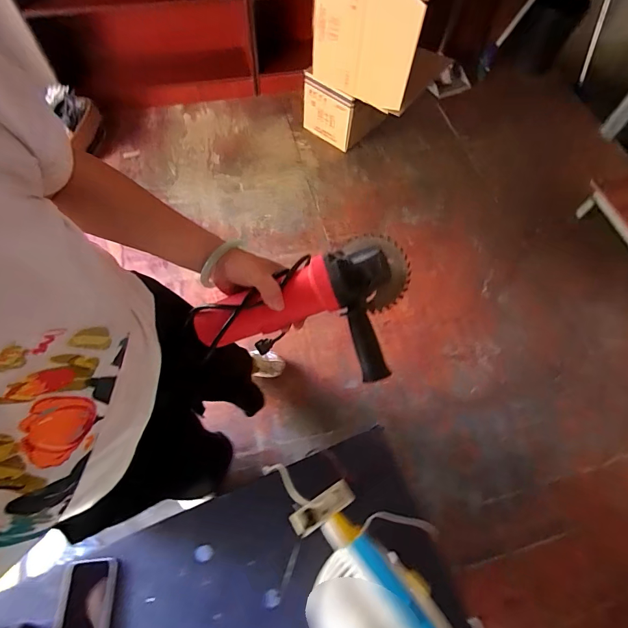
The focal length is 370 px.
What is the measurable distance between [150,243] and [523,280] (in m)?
1.716

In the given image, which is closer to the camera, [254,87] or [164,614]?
[164,614]

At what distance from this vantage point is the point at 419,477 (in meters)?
1.303

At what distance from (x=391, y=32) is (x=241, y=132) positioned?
890 millimetres

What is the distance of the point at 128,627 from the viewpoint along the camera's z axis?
0.598 meters

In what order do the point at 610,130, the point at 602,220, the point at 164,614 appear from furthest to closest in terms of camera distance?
the point at 610,130, the point at 602,220, the point at 164,614

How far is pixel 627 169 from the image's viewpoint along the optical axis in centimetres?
186.6

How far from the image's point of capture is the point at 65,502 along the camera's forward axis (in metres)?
0.274

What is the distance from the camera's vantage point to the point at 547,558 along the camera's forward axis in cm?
122.7

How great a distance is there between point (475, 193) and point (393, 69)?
73.7cm

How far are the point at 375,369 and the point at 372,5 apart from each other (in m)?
1.547

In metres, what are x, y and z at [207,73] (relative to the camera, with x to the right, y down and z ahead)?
(-0.578, -1.309, 2.005)

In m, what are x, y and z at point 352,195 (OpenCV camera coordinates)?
(0.199, -0.605, 1.883)

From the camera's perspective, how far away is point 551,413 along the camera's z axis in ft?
4.681

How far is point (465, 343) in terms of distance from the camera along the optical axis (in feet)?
5.004

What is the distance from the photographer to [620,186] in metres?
1.816

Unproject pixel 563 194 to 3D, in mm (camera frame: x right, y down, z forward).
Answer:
(1269, -608, 1878)

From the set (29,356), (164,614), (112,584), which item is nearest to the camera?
(29,356)

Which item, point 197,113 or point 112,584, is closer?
point 112,584

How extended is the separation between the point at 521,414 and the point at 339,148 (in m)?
1.541

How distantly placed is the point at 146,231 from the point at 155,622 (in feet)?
2.017

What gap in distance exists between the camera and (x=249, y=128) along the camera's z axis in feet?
6.496

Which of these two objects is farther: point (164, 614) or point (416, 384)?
point (416, 384)
